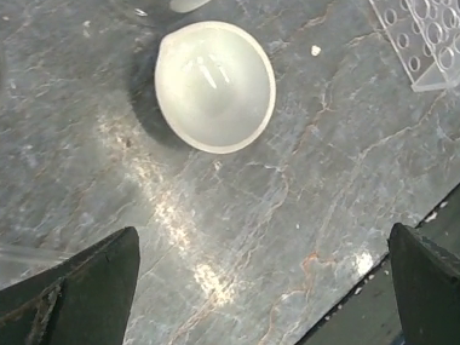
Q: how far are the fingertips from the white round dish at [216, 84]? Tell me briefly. Close to 12.1 cm.
